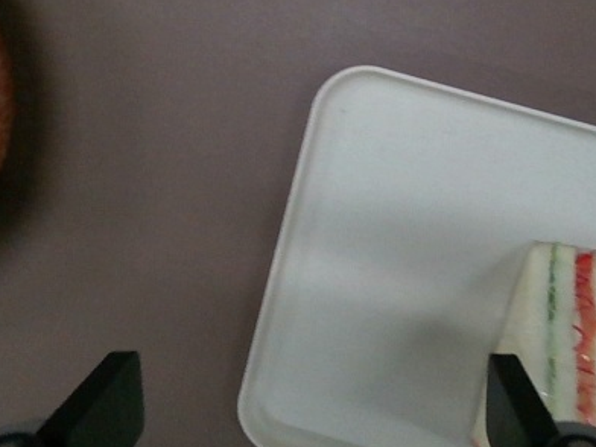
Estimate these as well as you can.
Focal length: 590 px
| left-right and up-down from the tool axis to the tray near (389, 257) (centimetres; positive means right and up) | [3.1, -3.8] |
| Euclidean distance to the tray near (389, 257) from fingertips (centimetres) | 21.9 |
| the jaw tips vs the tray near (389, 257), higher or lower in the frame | lower |
